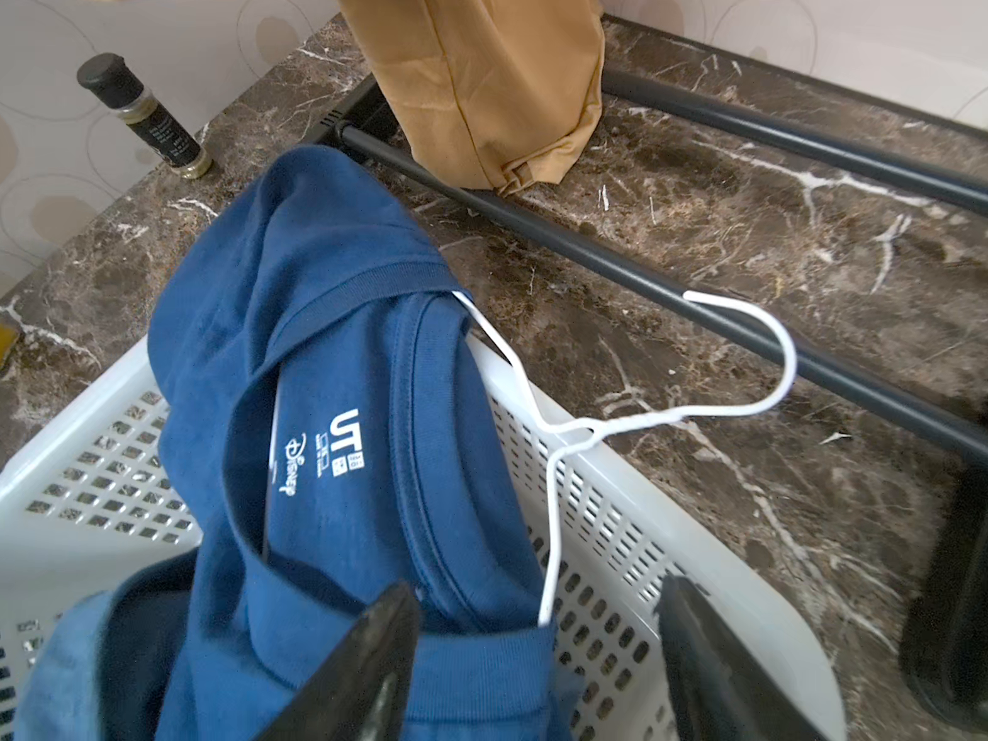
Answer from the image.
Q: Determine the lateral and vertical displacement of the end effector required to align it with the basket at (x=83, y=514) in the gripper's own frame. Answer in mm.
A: 263 left / 94 down
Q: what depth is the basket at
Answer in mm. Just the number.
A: 243
